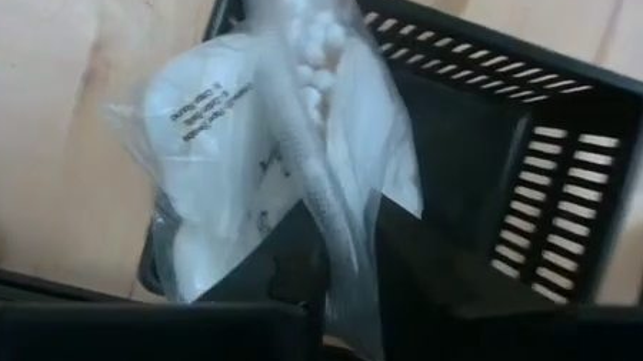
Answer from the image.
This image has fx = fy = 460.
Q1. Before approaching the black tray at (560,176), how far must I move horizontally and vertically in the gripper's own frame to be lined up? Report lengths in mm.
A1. It's 93 mm to the right and 26 mm down.

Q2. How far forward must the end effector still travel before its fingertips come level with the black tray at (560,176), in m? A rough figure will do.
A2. It's 0.07 m.

